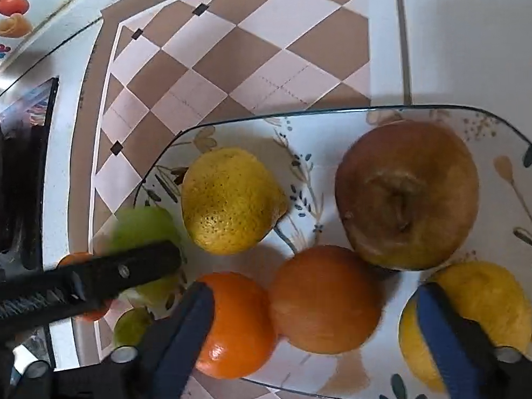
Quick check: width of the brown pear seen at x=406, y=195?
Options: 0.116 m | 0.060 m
0.060 m
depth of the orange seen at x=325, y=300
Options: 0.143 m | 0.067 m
0.143 m
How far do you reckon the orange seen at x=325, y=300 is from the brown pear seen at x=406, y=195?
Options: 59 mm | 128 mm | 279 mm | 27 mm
59 mm
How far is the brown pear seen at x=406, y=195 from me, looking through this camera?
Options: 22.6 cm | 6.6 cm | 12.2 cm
12.2 cm
